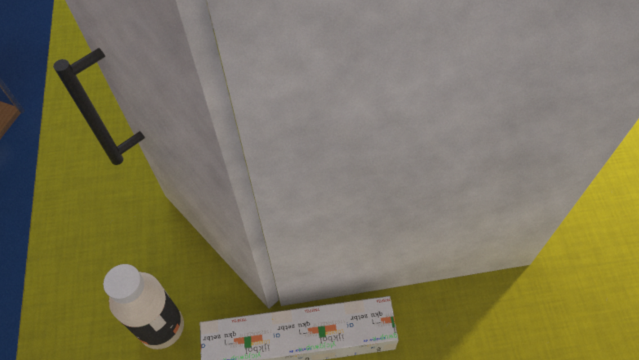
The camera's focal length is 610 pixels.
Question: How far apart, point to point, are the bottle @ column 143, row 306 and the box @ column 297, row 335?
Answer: 14.6 cm

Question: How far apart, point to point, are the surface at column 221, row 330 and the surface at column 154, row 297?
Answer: 8.2 cm

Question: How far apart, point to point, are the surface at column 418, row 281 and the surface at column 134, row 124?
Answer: 32.5 cm

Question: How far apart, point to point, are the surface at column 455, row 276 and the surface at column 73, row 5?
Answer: 44.1 cm

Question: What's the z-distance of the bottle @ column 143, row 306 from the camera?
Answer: 52.7 cm

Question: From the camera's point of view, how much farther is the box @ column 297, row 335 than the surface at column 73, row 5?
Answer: 15.3 cm

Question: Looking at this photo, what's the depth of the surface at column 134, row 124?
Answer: 54.9 cm

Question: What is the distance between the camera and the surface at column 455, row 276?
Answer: 63.9 cm

